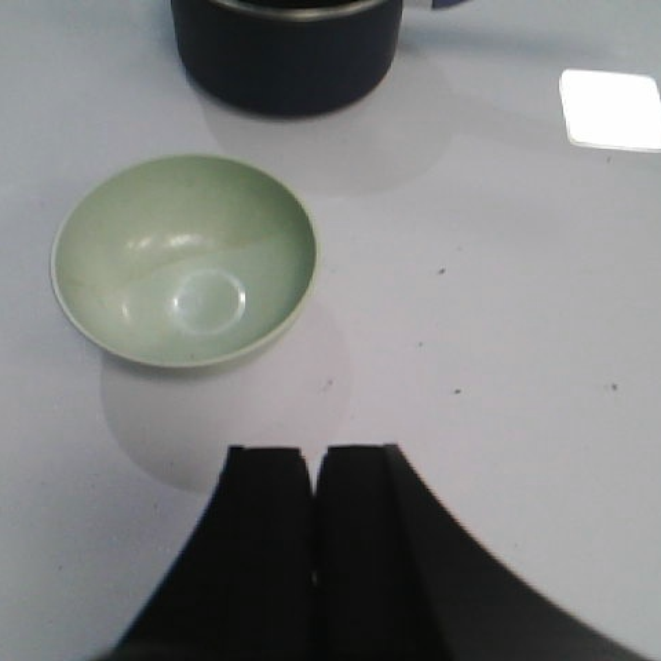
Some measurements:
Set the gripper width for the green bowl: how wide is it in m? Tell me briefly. About 0.136 m across.
